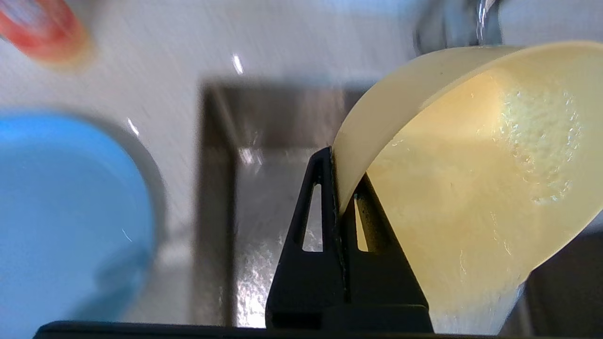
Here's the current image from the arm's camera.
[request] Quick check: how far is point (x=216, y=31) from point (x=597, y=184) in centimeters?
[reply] 31.8 cm
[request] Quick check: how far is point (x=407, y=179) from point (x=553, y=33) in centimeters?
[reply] 37.3 cm
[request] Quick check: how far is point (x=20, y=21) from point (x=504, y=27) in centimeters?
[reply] 47.9 cm
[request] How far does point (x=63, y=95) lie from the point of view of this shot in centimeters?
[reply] 27.4 cm
